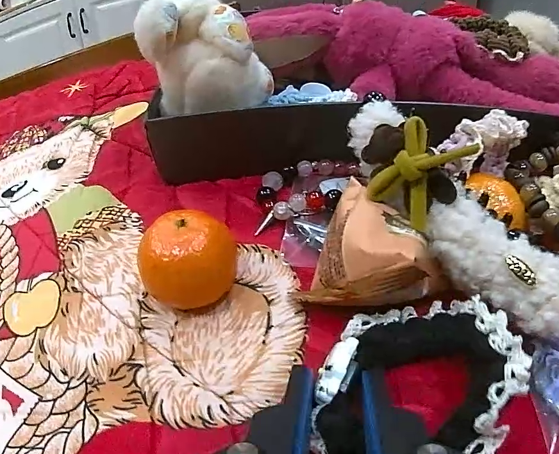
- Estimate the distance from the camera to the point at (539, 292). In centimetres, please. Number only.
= 10.8
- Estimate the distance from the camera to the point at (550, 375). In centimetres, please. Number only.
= 11.0
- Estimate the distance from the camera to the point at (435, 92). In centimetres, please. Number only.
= 21.6
